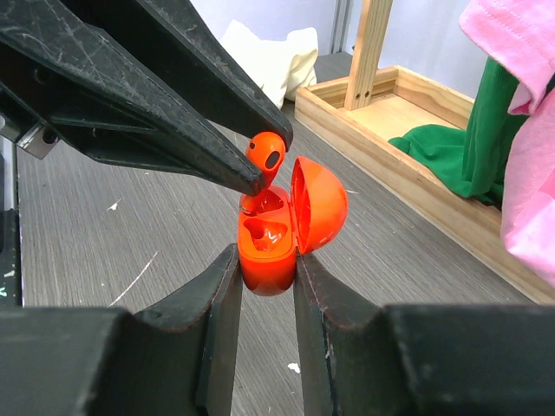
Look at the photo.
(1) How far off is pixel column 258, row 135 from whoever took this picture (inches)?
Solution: 4.6in
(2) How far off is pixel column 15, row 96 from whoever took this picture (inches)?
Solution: 4.2in
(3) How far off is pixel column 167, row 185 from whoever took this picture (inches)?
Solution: 17.2in
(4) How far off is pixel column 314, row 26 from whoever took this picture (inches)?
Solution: 31.8in
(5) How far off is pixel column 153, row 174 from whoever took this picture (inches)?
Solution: 17.8in
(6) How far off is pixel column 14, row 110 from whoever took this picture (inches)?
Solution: 5.0in
